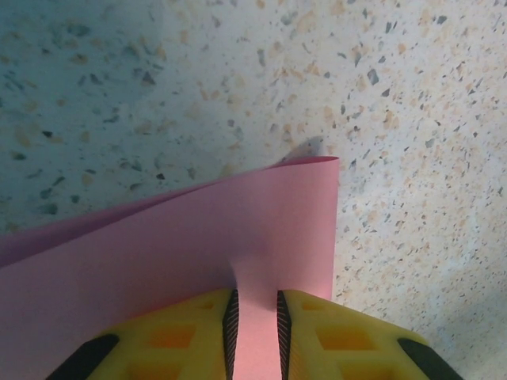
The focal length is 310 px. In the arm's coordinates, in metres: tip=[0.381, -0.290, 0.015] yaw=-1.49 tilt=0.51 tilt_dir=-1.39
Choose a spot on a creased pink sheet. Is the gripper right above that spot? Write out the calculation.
Creased pink sheet: at (254, 231)
Spot straight below the gripper: (256, 301)
Gap right in the image ≈ -0.001 m
Gap up in the image ≈ 0.025 m
Image right, in the arm's axes = (cos(yaw), sin(yaw)) = (cos(-1.49), sin(-1.49)) = (0.081, -0.997)
Image up, in the arm's axes = (-sin(yaw), cos(yaw)) = (0.997, 0.081)
Move = gap right * image right + gap up * image up = -0.001 * (0.081, -0.997) + 0.025 * (0.997, 0.081) = (0.025, 0.003) m
Goal = tip + move = (0.381, -0.290) + (0.025, 0.003) = (0.406, -0.287) m
Distance to move = sqrt(0.025^2 + 0.003^2) = 0.025 m
Lined up (within 0.02 m)? 0.025 >= 0.02, so no
